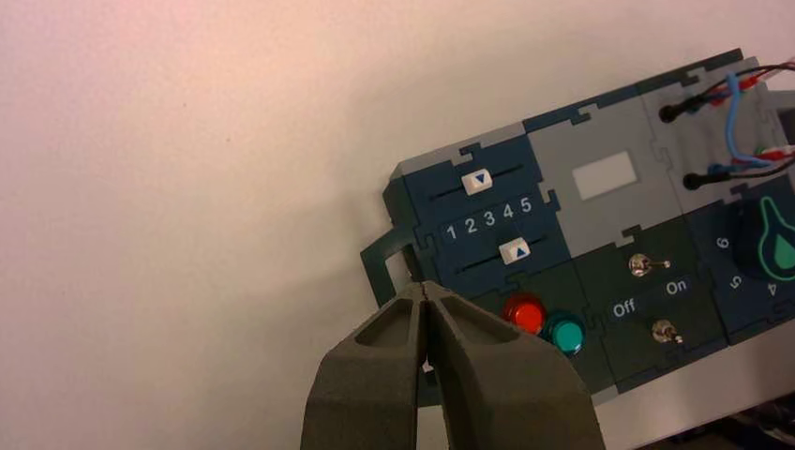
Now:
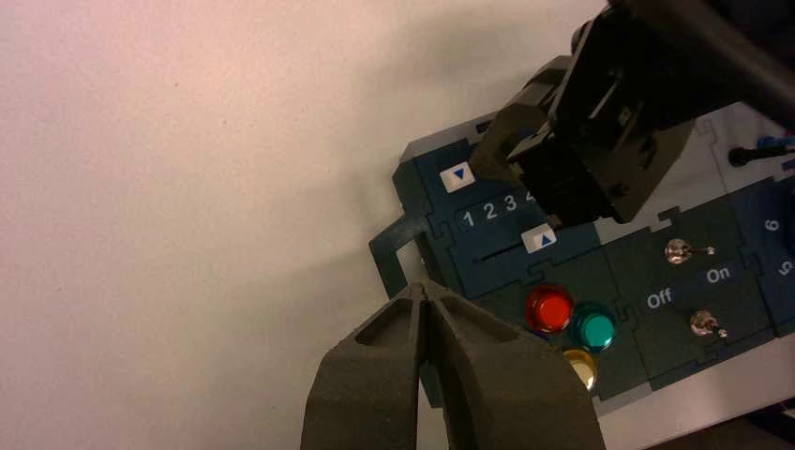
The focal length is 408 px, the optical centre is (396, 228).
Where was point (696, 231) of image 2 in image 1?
[655, 246]
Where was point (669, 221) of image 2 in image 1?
[632, 238]
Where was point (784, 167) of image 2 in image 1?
[732, 191]
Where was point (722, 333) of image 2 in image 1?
[678, 339]
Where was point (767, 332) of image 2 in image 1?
[721, 340]
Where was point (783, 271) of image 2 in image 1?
[733, 285]
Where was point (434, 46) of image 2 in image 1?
[423, 75]
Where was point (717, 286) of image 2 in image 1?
[676, 297]
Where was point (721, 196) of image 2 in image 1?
[678, 216]
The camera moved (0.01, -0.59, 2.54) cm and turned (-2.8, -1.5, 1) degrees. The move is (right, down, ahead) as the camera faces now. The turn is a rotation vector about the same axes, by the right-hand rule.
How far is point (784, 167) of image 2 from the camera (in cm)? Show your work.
Same point in image 1: (732, 191)
Lens distortion: small
Without the rotation = (732, 191) rotated by (2.8, 1.5, -1) degrees = (752, 164)
Disparity in x = 752 − 784 = -32 px
Pixels from centre = 752 − 396 = 356 px
Depth = (focal length × move right − pixels from centre × move ahead) ÷ disparity = (408 × 0.01 − 356 × 2.54) ÷ (-32) = (4.08 − 904.24) ÷ (-32) = -900.16 ÷ (-32) = 28.1 cm
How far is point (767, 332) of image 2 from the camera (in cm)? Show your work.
Same point in image 1: (721, 340)
Lens distortion: small
Without the rotation = (721, 340) rotated by (2.8, 1.5, -1) degrees = (737, 315)
Disparity in x = 737 − 767 = -30 px
Pixels from centre = 737 − 396 = 341 px
Depth = (focal length × move right − pixels from centre × move ahead) ÷ disparity = (408 × 0.01 − 341 × 2.54) ÷ (-30) = (4.08 − 866.14) ÷ (-30) = -862.06 ÷ (-30) = 28.7 cm
